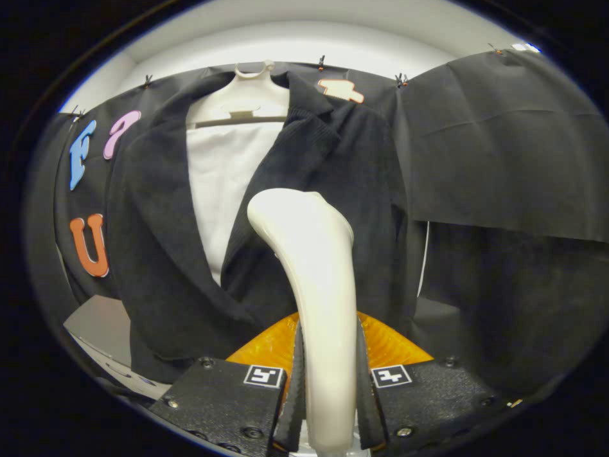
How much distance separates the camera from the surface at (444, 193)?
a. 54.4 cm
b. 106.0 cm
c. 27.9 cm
a. 54.4 cm
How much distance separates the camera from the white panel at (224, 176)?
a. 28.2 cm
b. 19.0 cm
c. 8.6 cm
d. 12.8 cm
b. 19.0 cm
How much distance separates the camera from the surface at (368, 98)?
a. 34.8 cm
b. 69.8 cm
b. 69.8 cm
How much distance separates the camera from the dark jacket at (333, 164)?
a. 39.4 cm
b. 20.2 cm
b. 20.2 cm
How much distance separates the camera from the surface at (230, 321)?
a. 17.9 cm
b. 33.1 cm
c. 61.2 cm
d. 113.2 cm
a. 17.9 cm
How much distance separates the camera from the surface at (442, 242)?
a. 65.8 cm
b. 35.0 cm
a. 65.8 cm
